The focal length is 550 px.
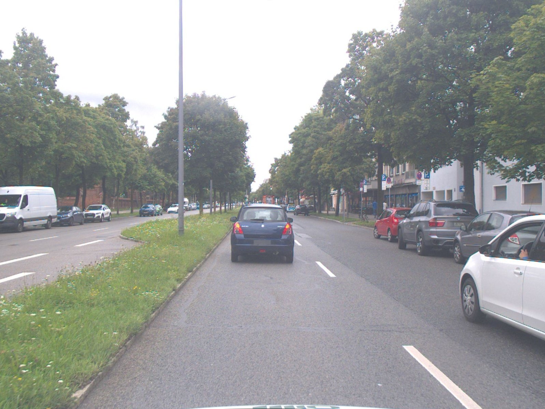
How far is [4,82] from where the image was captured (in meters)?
31.9

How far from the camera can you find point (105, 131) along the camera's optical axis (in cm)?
5576

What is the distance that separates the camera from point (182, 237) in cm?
1683

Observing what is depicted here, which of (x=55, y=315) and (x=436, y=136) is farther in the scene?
(x=436, y=136)

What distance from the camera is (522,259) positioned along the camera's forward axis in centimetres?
639

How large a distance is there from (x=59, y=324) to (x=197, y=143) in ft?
106

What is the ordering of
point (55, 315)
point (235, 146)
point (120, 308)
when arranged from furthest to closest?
1. point (235, 146)
2. point (120, 308)
3. point (55, 315)

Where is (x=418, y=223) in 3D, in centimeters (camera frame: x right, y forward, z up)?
(490, 1856, -61)

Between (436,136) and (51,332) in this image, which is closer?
(51,332)

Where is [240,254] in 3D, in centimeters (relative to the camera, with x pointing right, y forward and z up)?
(-81, 1374, -118)

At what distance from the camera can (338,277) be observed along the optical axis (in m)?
11.7

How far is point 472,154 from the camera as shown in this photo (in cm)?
2096

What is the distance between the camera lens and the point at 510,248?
6.55 meters

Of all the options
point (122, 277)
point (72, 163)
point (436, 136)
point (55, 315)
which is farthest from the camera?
point (72, 163)

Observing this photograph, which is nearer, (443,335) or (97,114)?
(443,335)

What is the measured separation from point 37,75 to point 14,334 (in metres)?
37.7

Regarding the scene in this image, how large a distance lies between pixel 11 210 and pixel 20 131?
4556mm

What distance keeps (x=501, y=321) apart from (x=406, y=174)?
48.6 metres

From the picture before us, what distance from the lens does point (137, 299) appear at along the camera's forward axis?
7.20 meters

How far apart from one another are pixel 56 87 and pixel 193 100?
10.9 meters

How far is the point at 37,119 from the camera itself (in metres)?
39.8

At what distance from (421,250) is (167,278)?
10792 mm

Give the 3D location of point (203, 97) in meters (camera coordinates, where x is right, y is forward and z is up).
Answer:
(-4.94, 39.46, 7.31)
